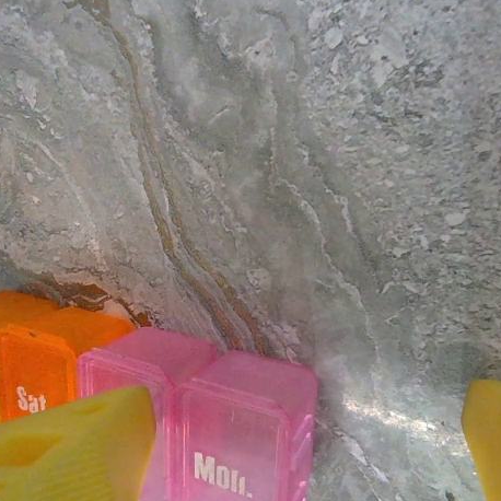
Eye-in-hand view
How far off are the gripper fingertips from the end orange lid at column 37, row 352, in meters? 0.072 meters away.
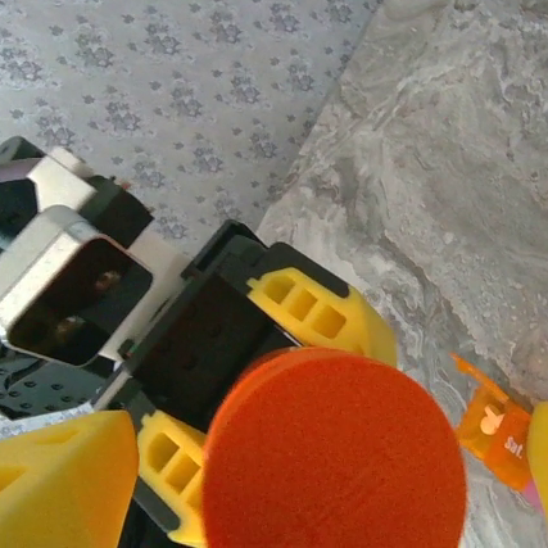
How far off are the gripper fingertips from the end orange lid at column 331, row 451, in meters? 0.005 meters away.
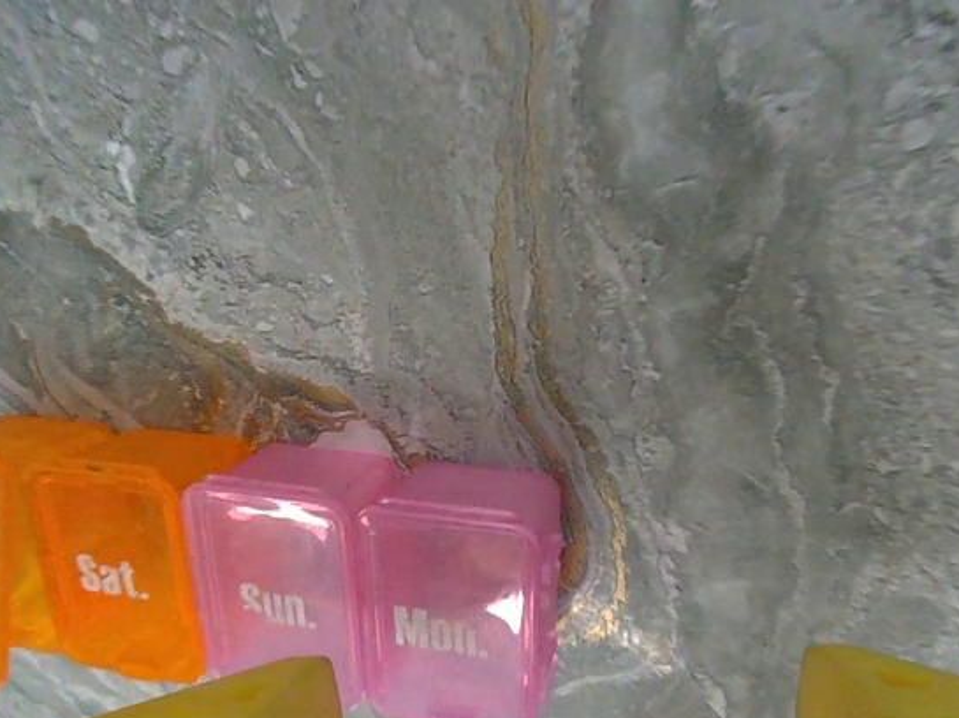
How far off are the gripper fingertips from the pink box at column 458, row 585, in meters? 0.021 meters away.
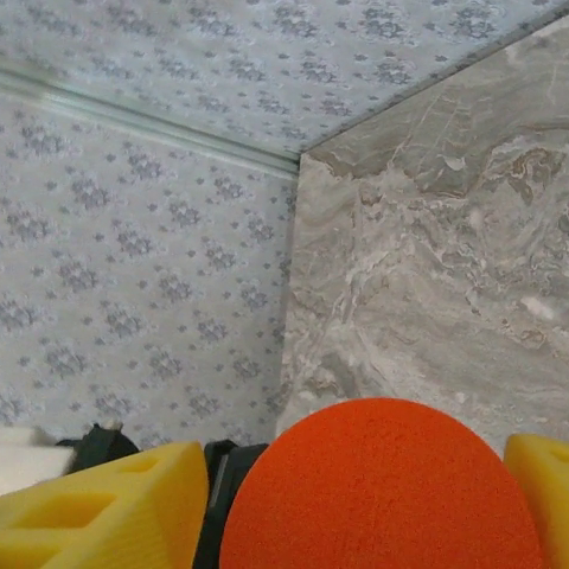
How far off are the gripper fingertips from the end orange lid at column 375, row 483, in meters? 0.017 meters away.
